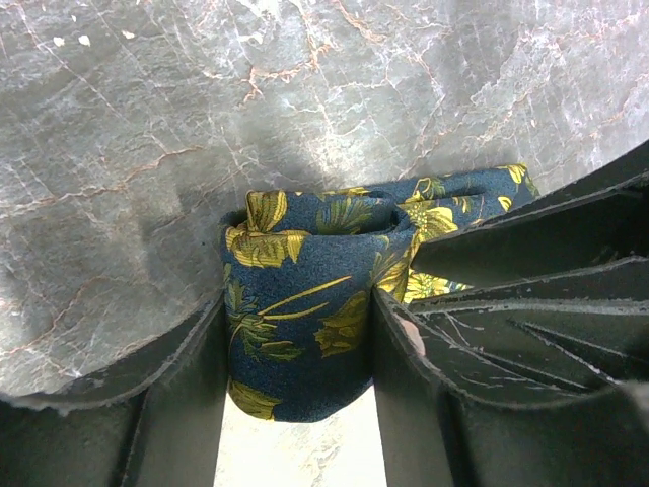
camera to point (3, 61) distance pls
Options: 83 mm | 40 mm | 57 mm | 119 mm

119 mm

When you look at this picture and think about how far things are from the camera, which would you say is nearer, point (466, 237) or point (518, 181)?
Options: point (466, 237) | point (518, 181)

point (466, 237)

is point (340, 84) nearer to camera compared to point (607, 215)
Options: Yes | No

No

Estimate the camera's range to point (27, 136).
Options: 28 mm | 13 mm | 59 mm | 124 mm

124 mm

Report the depth value at point (227, 356).
Options: 127 mm | 215 mm | 362 mm | 612 mm

127 mm

How far apart, point to point, are point (518, 181) and point (227, 356)?
Options: 196 mm | 100 mm | 383 mm | 51 mm

196 mm

distance from point (27, 136) to point (3, 61)?
Options: 3 mm | 11 mm | 21 mm | 6 mm

21 mm

